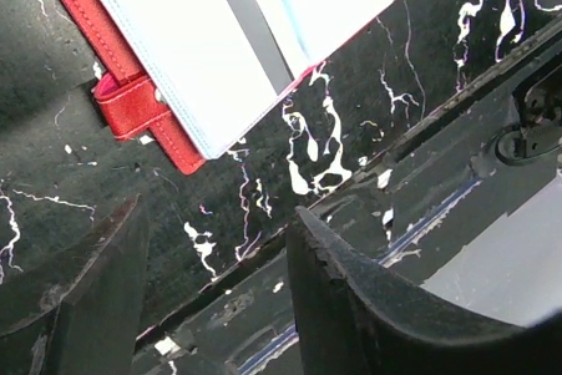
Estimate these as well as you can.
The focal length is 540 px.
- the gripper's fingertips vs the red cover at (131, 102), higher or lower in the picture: Lower
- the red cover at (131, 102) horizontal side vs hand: Left
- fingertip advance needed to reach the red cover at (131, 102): 70 millimetres
